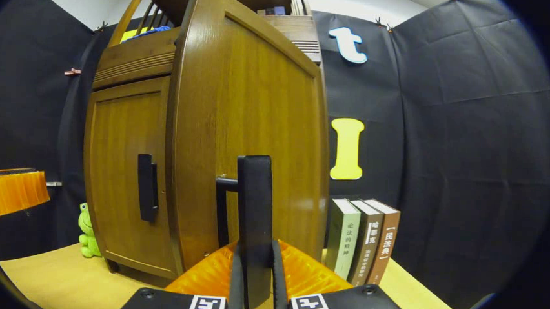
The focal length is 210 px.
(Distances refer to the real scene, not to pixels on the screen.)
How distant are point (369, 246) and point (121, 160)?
632mm

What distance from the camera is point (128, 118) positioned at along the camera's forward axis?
0.372 meters

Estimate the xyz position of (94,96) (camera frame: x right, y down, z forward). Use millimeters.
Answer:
(-468, -170, 367)

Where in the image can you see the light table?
[61, 286]

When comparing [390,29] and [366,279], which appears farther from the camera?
[390,29]

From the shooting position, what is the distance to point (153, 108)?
372 mm

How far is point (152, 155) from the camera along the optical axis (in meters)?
0.372

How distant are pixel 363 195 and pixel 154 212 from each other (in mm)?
952

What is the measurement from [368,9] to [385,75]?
29.12 inches

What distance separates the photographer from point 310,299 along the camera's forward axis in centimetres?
6.5

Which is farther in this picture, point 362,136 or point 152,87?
point 362,136

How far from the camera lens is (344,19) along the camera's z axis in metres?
1.018

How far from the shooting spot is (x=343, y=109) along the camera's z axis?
98.2 centimetres

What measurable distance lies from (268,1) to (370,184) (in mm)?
1113

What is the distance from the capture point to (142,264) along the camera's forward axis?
0.374 metres

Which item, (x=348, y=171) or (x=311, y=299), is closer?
(x=311, y=299)

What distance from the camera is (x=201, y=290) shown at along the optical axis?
72mm

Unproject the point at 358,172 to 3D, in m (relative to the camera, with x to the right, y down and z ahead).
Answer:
(0.425, 0.105, 0.988)
